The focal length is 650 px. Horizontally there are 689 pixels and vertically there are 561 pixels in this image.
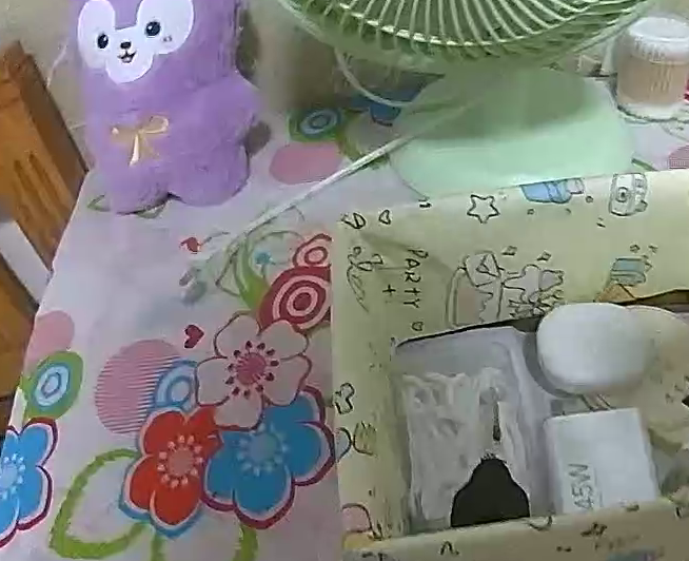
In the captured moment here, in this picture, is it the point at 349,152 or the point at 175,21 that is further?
the point at 349,152

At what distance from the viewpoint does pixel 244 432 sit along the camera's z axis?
1.103ft

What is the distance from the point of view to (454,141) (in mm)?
436

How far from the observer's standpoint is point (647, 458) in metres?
0.243

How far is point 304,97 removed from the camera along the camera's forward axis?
1.765 feet

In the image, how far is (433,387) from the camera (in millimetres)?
301

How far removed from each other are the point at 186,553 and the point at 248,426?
75 millimetres

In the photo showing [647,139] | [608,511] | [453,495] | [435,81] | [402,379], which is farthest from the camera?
[435,81]

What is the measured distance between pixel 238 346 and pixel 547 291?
0.179m

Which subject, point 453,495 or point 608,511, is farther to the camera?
point 453,495

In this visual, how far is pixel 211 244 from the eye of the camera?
446 millimetres

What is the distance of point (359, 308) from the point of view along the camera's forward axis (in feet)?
0.849

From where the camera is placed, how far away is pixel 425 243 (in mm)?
286

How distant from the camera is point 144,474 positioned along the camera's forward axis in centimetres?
33.3

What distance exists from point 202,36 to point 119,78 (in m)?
0.062

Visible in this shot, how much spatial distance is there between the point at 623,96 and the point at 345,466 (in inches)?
15.66

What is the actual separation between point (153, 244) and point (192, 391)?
5.61 inches

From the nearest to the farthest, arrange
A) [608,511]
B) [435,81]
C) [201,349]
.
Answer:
[608,511] → [201,349] → [435,81]

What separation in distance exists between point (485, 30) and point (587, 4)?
0.160ft

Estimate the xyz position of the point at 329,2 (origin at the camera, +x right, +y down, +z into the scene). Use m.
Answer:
(-0.014, -0.136, 0.298)

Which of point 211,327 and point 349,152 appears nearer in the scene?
point 211,327

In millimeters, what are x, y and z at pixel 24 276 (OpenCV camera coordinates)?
(-350, -18, 646)

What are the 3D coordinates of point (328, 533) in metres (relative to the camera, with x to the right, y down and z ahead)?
(-0.011, 0.117, 0.288)
